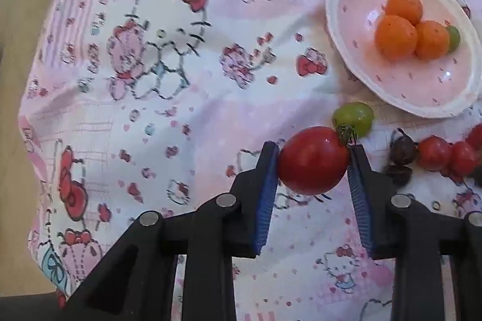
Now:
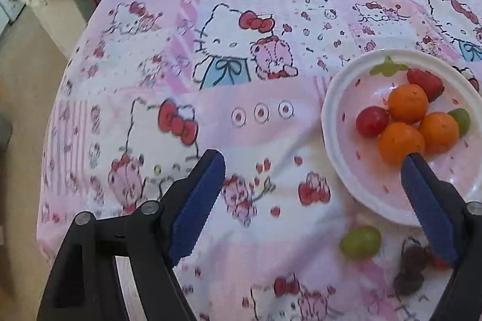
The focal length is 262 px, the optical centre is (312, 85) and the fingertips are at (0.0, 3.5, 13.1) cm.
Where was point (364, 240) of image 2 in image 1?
[358, 114]
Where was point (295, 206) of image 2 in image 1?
[292, 76]
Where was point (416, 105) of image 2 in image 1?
[412, 9]
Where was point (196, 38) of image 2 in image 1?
out of view
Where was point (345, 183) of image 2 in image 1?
[343, 56]
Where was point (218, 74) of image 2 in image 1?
out of view
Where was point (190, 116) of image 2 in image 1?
out of view
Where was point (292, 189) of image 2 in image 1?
[290, 60]
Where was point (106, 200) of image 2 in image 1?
[101, 67]
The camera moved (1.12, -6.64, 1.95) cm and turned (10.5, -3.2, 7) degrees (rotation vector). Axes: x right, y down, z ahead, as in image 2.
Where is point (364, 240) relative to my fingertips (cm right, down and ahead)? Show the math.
Same point in image 1: (358, 114)
Lens distortion: too large to triangulate
Depth by eye: about 17.3 cm
Right of the camera: about 4.1 cm
Down from the camera: about 12.0 cm
From the fingertips = (right, down, depth) - fingertips = (4.1, 12.0, 17.3) - (0.0, 3.5, 13.1) = (4.1, 8.5, 4.2) cm
Between the fingers? no
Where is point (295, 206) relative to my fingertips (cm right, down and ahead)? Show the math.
Same point in image 1: (292, 76)
Lens distortion: too large to triangulate
Depth by eye: about 20.0 cm
Right of the camera: about -1.3 cm
Down from the camera: about 10.1 cm
From the fingertips = (right, down, depth) - fingertips = (-1.3, 10.1, 20.0) - (0.0, 3.5, 13.1) = (-1.3, 6.6, 6.9) cm
Between the fingers? no
